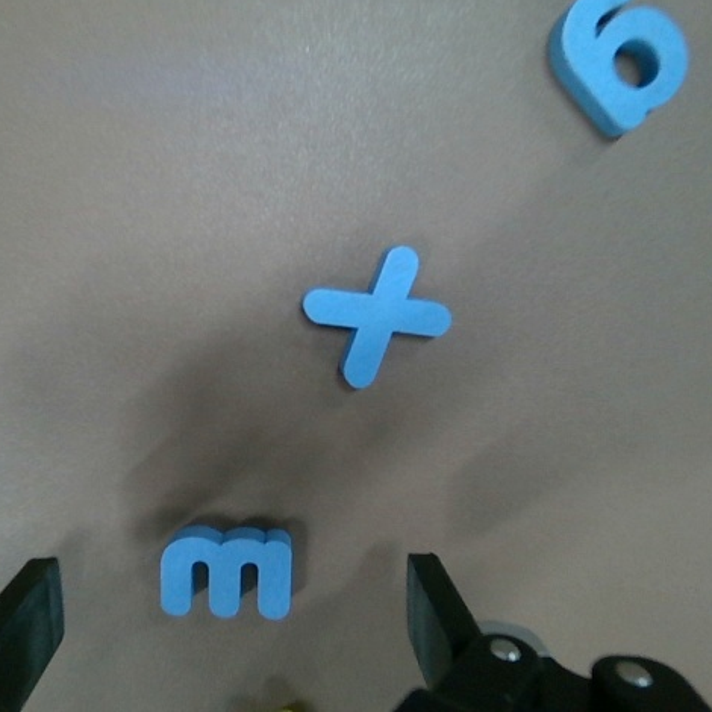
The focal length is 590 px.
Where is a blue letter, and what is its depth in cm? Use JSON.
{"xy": [229, 552], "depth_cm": 16.2}
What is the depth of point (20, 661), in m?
0.12
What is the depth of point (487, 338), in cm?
16.1
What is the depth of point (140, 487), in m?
0.17
